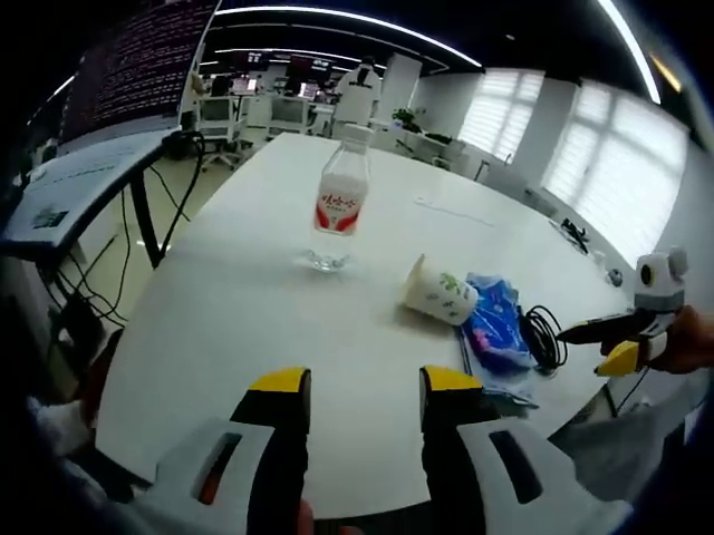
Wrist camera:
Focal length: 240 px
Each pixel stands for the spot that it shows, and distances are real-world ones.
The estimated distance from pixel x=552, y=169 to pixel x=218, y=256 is one hundred thirty-five inches.
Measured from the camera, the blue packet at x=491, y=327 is ten inches away.
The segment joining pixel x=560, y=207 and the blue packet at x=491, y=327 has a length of one hundred sixteen inches.
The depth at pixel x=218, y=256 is ten inches.
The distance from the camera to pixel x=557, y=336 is twelve inches.
